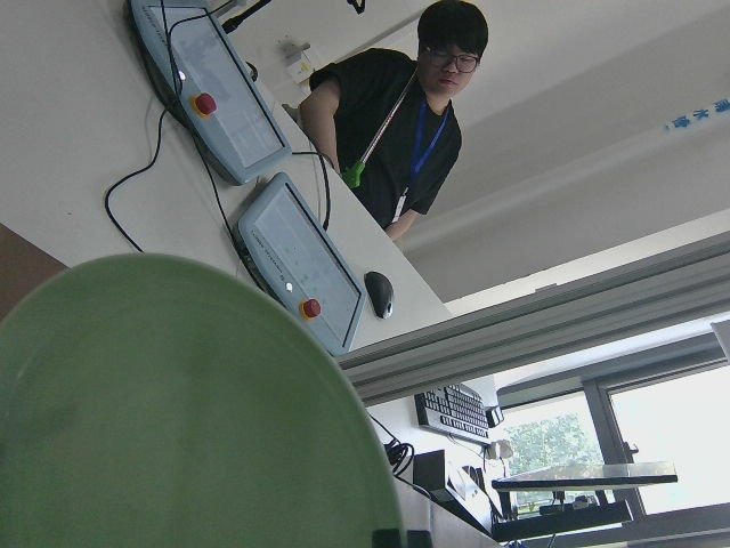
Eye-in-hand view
How far does the spot at pixel x=387, y=176 lie from the point of view of this shot (centimeters)?
156.0 centimetres
whats closer to the camera the spot at pixel x=418, y=368 or the seated person at pixel x=399, y=114
The spot at pixel x=418, y=368
Tell me the distance from the viewpoint to the spot at pixel x=428, y=517. [centimeters]
81.8 centimetres
Need to know the nearer one: the spot at pixel x=426, y=427 or the spot at pixel x=136, y=222.
The spot at pixel x=136, y=222
